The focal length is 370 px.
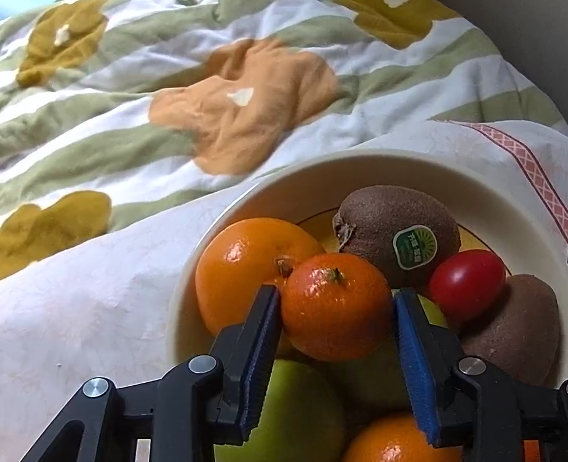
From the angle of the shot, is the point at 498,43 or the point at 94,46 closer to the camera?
the point at 94,46

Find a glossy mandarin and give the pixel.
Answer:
(335, 307)

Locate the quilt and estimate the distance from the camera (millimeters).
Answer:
(222,78), 544 millimeters

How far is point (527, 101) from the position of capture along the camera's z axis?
1.404 feet

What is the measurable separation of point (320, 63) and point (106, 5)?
0.471m

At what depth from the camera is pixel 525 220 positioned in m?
0.161

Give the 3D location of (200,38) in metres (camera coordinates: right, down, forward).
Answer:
(-0.150, -0.316, 0.545)

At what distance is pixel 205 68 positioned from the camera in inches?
21.60

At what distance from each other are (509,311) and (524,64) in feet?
2.663

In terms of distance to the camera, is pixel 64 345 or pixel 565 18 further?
pixel 565 18

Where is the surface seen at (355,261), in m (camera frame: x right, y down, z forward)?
(0.021, 0.009, 0.108)

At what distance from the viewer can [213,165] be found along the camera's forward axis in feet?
1.510

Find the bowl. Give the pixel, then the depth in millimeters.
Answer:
(499,218), 172 millimeters

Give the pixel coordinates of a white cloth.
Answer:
(73, 316)

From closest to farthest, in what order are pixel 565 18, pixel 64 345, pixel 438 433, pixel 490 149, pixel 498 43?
pixel 438 433, pixel 64 345, pixel 490 149, pixel 565 18, pixel 498 43

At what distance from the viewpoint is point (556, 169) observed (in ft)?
0.667

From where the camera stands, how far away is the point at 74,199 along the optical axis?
445 millimetres

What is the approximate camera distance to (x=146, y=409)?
0.071 meters

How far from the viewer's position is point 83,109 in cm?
52.4

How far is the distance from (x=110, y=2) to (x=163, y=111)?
339mm

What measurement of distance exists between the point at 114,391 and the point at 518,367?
0.146 metres
